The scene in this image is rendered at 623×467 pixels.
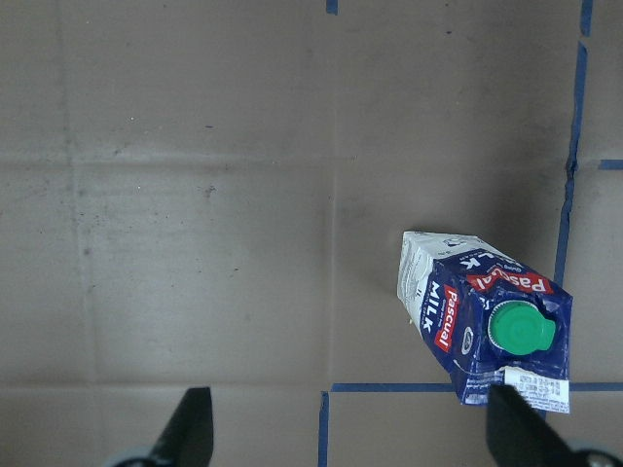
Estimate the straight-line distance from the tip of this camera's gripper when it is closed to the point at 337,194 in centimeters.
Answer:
30.2

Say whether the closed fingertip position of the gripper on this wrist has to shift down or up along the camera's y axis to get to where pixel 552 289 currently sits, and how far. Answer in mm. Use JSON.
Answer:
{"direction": "up", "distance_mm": 23}

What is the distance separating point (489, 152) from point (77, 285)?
0.432 m

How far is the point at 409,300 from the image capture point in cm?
38.9

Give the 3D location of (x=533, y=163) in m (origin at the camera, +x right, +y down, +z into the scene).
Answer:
(0.217, -0.070, 0.442)

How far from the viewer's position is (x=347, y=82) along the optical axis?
1.396 feet

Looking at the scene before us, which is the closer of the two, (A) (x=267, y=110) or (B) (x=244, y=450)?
(A) (x=267, y=110)

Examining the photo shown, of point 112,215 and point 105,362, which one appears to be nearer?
point 112,215

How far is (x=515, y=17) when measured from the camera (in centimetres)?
41.7

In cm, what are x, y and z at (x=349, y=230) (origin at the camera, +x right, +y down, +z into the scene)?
(3.7, -0.5, 45.3)

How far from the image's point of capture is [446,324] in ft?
1.035

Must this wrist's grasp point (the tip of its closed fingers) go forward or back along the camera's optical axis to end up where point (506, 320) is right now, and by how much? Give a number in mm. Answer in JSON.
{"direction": "forward", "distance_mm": 108}

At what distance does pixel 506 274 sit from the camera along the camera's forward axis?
29.7 cm

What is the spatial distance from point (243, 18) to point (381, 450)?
0.467 meters

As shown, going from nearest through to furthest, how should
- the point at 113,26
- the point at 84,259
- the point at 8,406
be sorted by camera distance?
the point at 113,26 < the point at 84,259 < the point at 8,406

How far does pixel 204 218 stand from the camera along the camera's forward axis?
0.449m

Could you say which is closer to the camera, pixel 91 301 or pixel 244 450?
pixel 91 301

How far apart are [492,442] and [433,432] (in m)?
0.394

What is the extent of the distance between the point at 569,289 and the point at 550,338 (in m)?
0.233

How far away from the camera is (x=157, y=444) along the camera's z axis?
4.49 inches

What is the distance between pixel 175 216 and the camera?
0.448 m

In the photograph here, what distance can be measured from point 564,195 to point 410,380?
24.7 centimetres

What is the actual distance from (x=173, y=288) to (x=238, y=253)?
0.077 meters

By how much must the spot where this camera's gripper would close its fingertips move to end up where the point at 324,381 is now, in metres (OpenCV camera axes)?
(0.000, 0.099, 0.323)

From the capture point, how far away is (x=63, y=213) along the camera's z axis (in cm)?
44.5

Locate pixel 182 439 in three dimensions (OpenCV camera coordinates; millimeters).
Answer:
(-34, 53, 116)

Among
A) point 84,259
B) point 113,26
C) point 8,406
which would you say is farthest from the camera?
point 8,406
